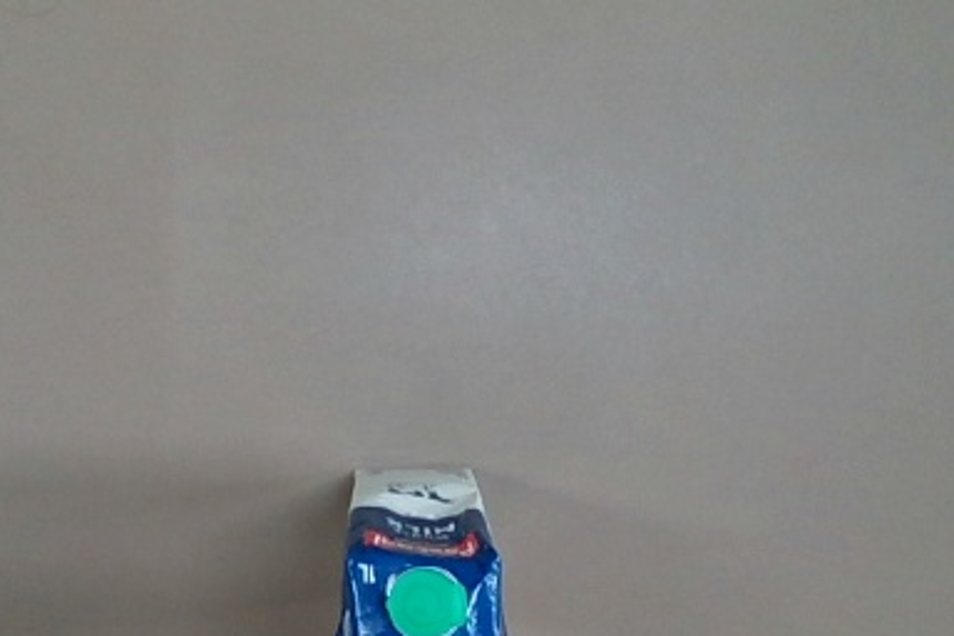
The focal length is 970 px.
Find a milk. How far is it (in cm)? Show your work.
Pixel: (423, 619)
Edges: (344, 588), (500, 588)
Apparent span = 500 - 344 = 156 px
Real span: about 7.0 cm
Distance = focal length * real span / apparent span = 970 * 7.0 / 156 = 43.5 cm
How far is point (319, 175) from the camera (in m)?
0.594
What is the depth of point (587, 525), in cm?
62.5
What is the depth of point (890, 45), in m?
0.589
